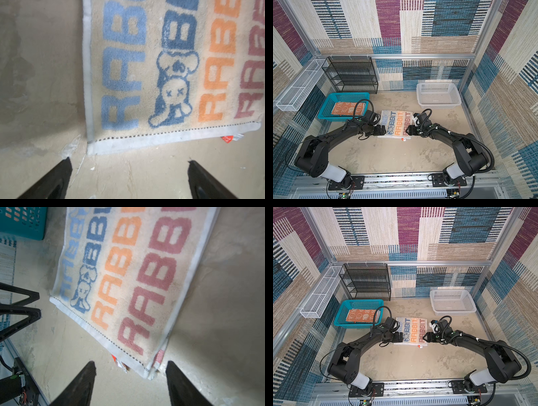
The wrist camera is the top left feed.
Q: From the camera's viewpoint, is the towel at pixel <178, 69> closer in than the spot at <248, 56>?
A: Yep.
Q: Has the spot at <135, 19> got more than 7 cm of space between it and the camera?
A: Yep.
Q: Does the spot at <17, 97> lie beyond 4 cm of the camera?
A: Yep.
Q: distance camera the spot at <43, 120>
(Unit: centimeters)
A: 11.6 cm.
